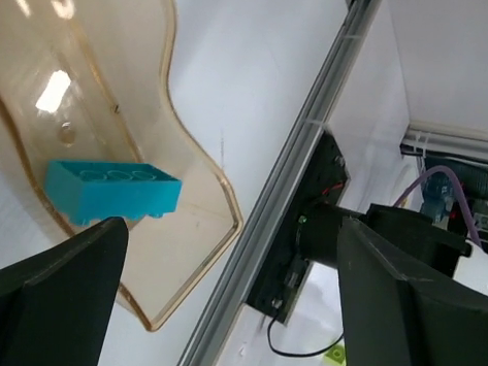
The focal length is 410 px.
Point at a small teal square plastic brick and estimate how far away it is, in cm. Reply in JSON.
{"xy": [87, 190], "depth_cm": 18.1}
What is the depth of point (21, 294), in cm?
7.9
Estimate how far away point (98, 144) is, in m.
0.22
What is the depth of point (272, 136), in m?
0.36
